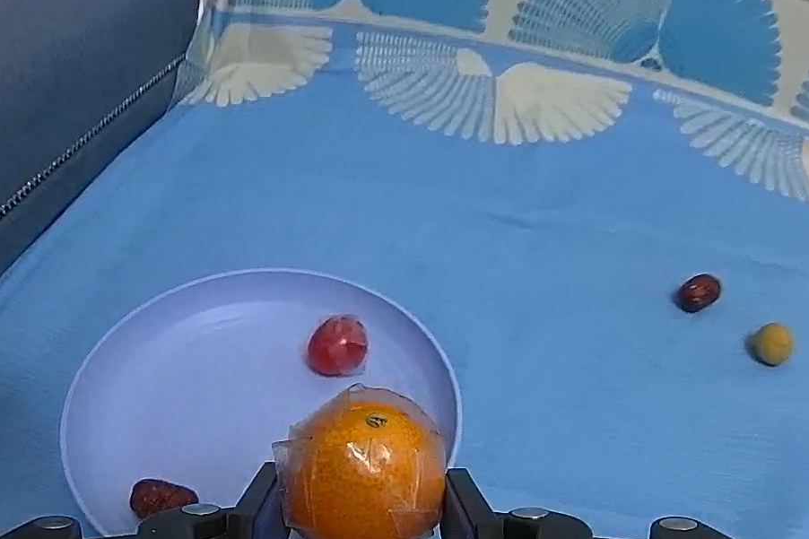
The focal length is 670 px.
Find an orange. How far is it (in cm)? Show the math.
Pixel: (360, 470)
Edges: (296, 529), (434, 426)
Span in the image = √((434 − 296)² + (529 − 426)²) = 172 px
Real span ≈ 3.5 cm
Depth = focal length × real span / span in the image = 670 × 3.5 / 172 = 13.6 cm
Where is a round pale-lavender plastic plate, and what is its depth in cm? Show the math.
Pixel: (190, 389)
Edges: (61, 427), (438, 346)
Span in the image = √((438 − 61)² + (427 − 346)²) = 386 px
Real span ≈ 19.8 cm
Depth = focal length × real span / span in the image = 670 × 19.8 / 386 = 34.4 cm
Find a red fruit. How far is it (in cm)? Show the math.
Pixel: (339, 341)
Edges: (308, 345), (368, 345)
Span in the image = 368 − 308 = 60 px
Real span ≈ 3.2 cm
Depth = focal length × real span / span in the image = 670 × 3.2 / 60 = 35.7 cm
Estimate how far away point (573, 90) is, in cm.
58.2
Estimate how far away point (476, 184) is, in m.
0.496
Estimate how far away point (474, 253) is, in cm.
44.1
